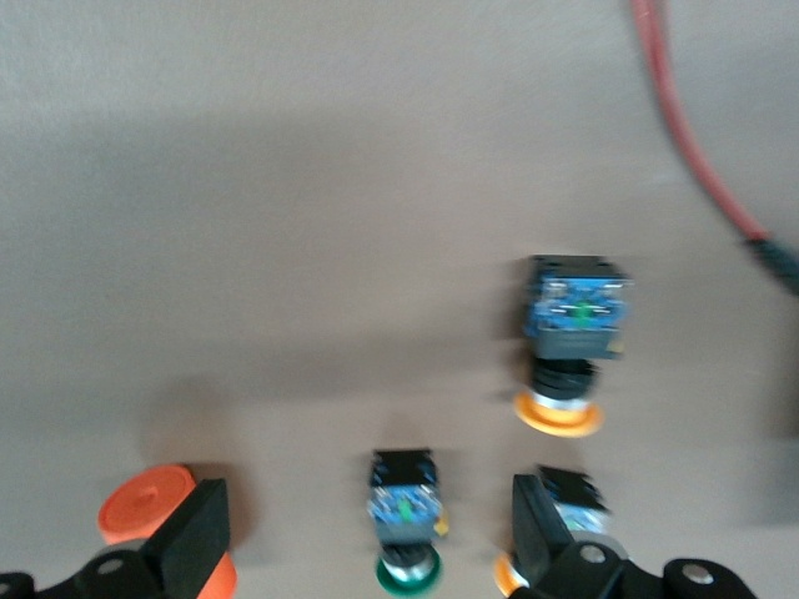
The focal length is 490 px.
**Question:** How far is the green-capped button from where the fingertips are? Give it in centimeters. Leave out the unit.
**Answer:** 9.4

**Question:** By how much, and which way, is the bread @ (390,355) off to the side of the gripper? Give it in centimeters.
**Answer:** Not in view

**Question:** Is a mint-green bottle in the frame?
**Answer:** No

